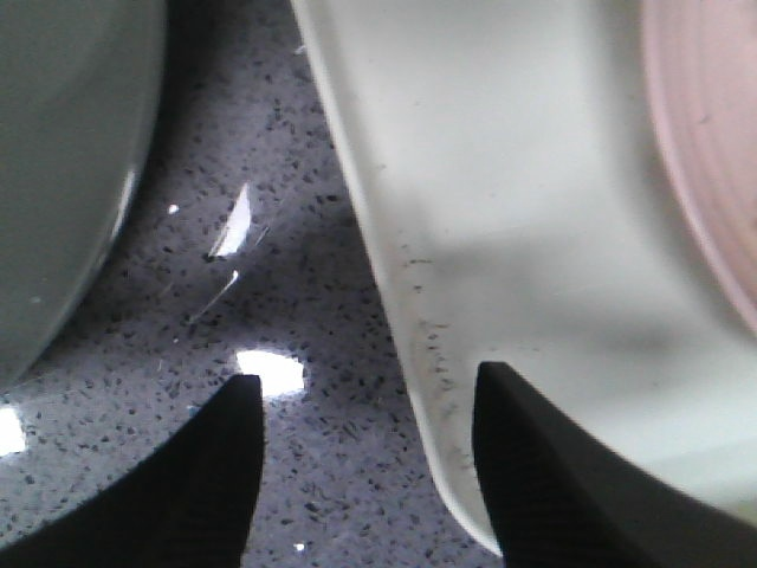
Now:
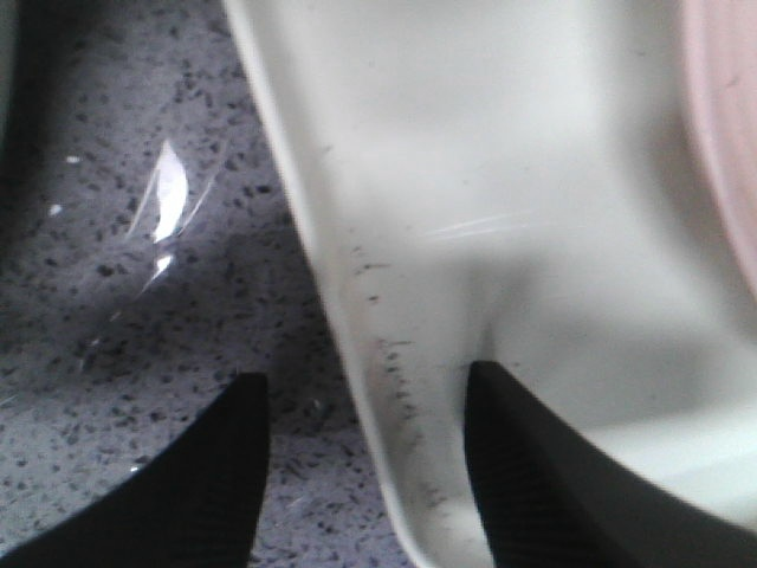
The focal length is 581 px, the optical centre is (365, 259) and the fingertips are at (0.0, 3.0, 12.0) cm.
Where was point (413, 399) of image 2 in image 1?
[449, 374]
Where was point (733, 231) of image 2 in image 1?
[700, 237]
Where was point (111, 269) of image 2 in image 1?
[213, 256]
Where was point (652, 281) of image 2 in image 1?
[642, 278]
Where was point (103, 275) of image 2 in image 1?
[206, 261]
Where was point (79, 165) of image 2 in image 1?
[193, 175]
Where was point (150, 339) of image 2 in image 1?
[240, 314]
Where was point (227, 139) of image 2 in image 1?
[305, 158]
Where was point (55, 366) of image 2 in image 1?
[164, 332]
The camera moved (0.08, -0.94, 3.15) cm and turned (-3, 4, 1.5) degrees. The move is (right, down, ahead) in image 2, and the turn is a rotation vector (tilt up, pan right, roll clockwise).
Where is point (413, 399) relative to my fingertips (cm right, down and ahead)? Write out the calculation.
Match in image 1: (449, 374)
Lens distortion: small
Corrected for the turn = (449, 374) rotated by (3, -4, -1.5) degrees = (410, 340)
Shift in y = 340 - 399 = -59 px
Pixels from centre = 340 - 259 = 81 px
Depth = (focal length * move down - pixels from centre * move ahead) / shift = (581 * (-0.94) - 81 * 3.15) / (-59) = (-546.14 - 255.15) / (-59) = -801.29 / (-59) = 13.6 cm
Right of the camera = (x - centre x) * depth / focal length = (413 - 365) * 13.6 / 581 = 1.1 cm
Down from the camera = (y - centre y) * depth / focal length = (399 - 259) * 13.6 / 581 = 3.3 cm
Offset = (right, down, depth) - fingertips = (1.1, 3.3, 13.6) - (0.0, 3.0, 12.0) = (1.1, 0.3, 1.6) cm
Would the fingertips close on that exact spot? maybe
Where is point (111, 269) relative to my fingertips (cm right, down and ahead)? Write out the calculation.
Match in image 1: (213, 256)
Lens distortion: small
Corrected for the turn = (213, 256) rotated by (3, -4, -1.5) degrees = (168, 230)
Shift in x = 168 - 111 = 57 px
Pixels from centre = 168 - 365 = -197 px
Depth = (focal length * move right - pixels from centre * move ahead) / shift = (581 * 0.08 - (-197) * 3.15) / 57 = (46.48 - (-620.55)) / 57 = 667.03 / 57 = 11.7 cm
Right of the camera = (x - centre x) * depth / focal length = (111 - 365) * 11.7 / 581 = -5.1 cm
Down from the camera = (y - centre y) * depth / focal length = (269 - 259) * 11.7 / 581 = 0.2 cm
Offset = (right, down, depth) - fingertips = (-5.1, 0.2, 11.7) - (0.0, 3.0, 12.0) = (-5.1, -2.8, -0.3) cm
Would the fingertips close on that exact spot? no
